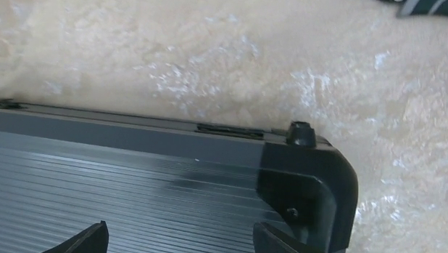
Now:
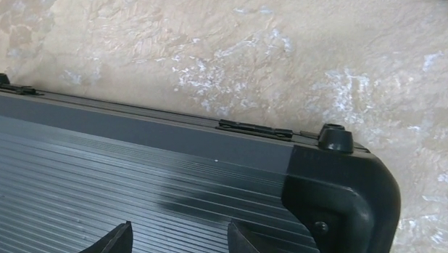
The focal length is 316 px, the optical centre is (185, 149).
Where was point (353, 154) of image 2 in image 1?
[317, 148]
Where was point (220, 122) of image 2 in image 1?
[198, 125]
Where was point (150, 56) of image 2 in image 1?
[128, 64]
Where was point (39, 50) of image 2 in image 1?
[17, 63]
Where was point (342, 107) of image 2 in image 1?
[307, 104]
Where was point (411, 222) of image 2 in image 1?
[373, 204]
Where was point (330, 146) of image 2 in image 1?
[296, 142]
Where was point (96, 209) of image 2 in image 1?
[88, 212]
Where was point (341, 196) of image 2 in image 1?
[307, 185]
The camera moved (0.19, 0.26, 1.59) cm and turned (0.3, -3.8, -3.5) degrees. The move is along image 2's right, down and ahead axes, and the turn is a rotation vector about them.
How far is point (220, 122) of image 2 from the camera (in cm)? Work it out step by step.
In image 1: (198, 125)
Lens distortion: small
Corrected for the turn = (198, 125) rotated by (-0.3, 3.8, 3.5) degrees = (220, 128)
Parallax in y = 128 - 122 = 6 px, too small to triangulate
Estimated depth ≈ 19.3 cm
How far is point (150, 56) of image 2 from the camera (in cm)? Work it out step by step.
In image 1: (128, 64)
Lens distortion: small
Corrected for the turn = (128, 64) rotated by (-0.3, 3.8, 3.5) degrees = (155, 64)
Parallax in y = 64 - 56 = 8 px, too small to triangulate
Estimated depth ≈ 25.8 cm
